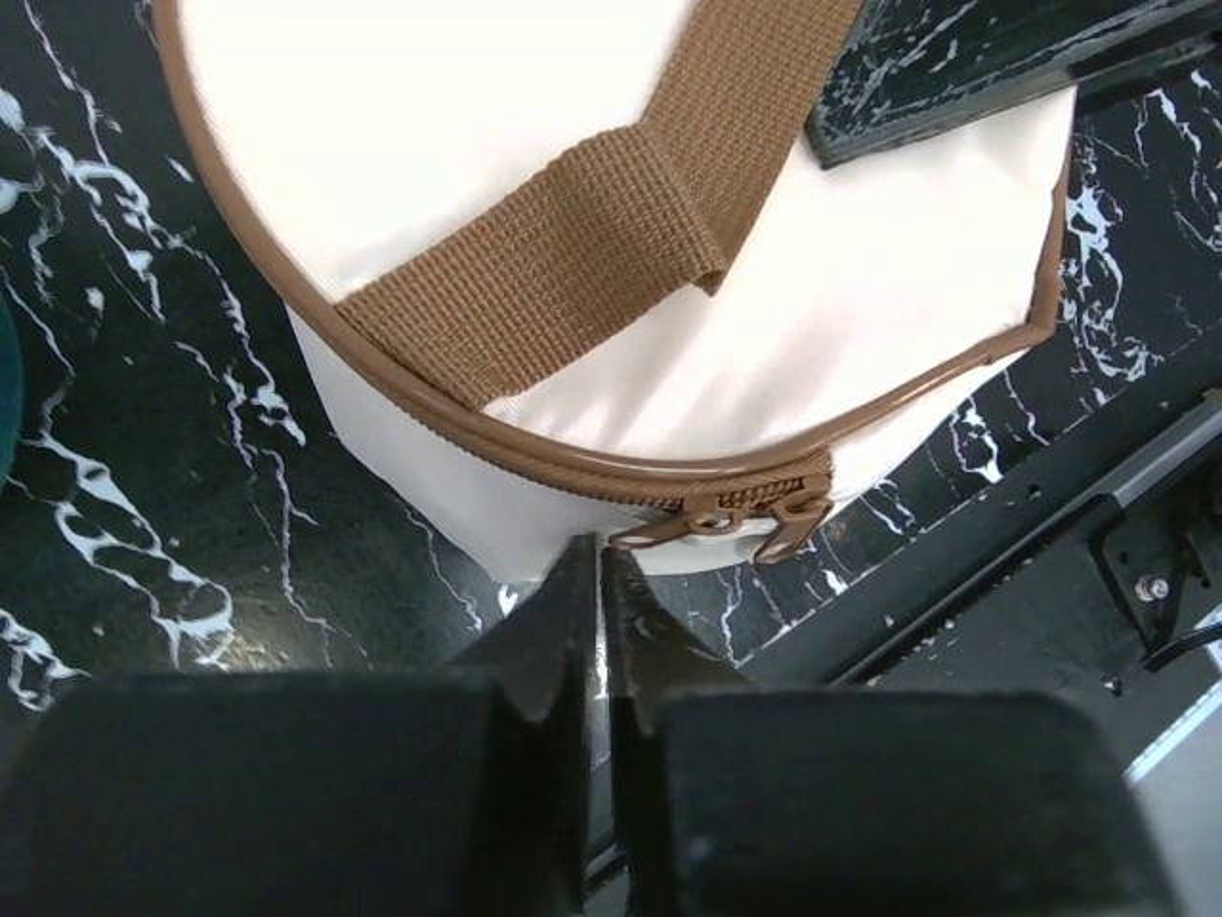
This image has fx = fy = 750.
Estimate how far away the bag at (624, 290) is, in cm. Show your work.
Real size ≈ 13.0 cm
Opposite edges: (279, 290), (1058, 290)
Size in pixels = 1058 − 279 = 779 px
Depth = focal length × real size ÷ size in pixels = 750 × 13.0 ÷ 779 = 12.5 cm
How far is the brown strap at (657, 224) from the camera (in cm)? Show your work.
Real size ≈ 2.8 cm
Opposite edges: (587, 140), (713, 291)
Size in pixels = √((713 − 587)² + (291 − 140)²) = 197 px
Depth = focal length × real size ÷ size in pixels = 750 × 2.8 ÷ 197 = 10.7 cm
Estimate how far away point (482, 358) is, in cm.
10.9
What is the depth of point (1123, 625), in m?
0.382
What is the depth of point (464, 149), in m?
0.116
